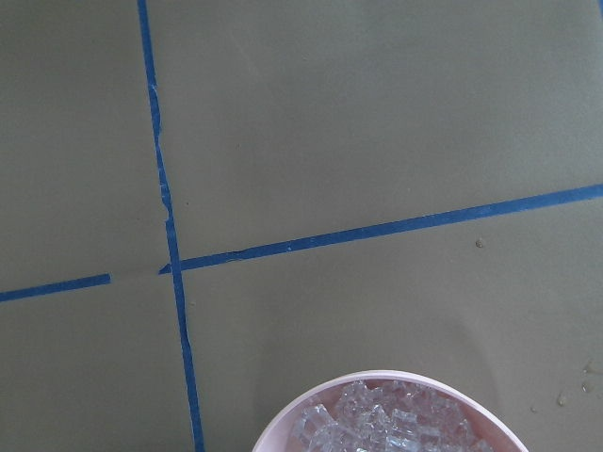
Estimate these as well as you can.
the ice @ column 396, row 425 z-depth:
12.8 inches
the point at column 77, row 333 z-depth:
17.3 inches
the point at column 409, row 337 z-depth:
14.4 inches
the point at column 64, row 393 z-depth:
17.3 inches
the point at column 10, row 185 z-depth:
18.4 inches
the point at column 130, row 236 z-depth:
16.9 inches
